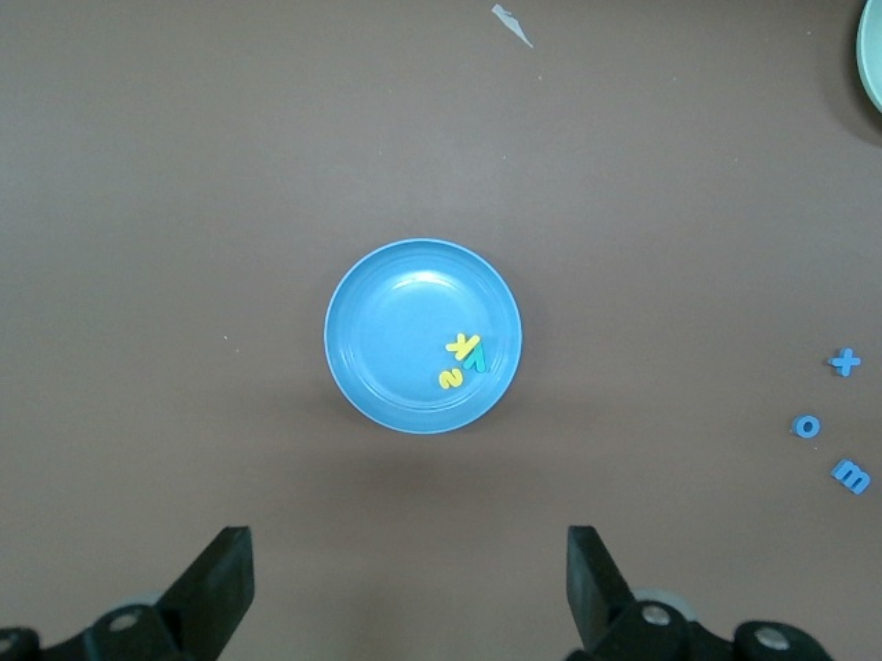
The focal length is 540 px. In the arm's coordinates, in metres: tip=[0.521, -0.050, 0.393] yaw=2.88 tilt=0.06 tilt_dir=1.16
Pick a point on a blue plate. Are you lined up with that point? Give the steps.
Blue plate: pixel (392, 316)
Where the gripper would land: (438, 341)
Offset right in the image ≈ -0.048 m
Offset up in the image ≈ 0.027 m
Image right, in the arm's axes = (cos(yaw), sin(yaw)) = (cos(2.88), sin(2.88)) = (-0.966, 0.259)
Image up, in the arm's axes = (-sin(yaw), cos(yaw)) = (-0.259, -0.966)
Move = offset right × image right + offset up × image up = -0.048 × (-0.966, 0.259) + 0.027 × (-0.259, -0.966) = (0.039, -0.039) m
Goal = tip + move = (0.521, -0.050) + (0.039, -0.039) = (0.560, -0.089) m
Distance to move = √(0.039² + (-0.039)²) = 0.055 m
Lined up (within 0.02 m)? 0.055 ≥ 0.02, so no
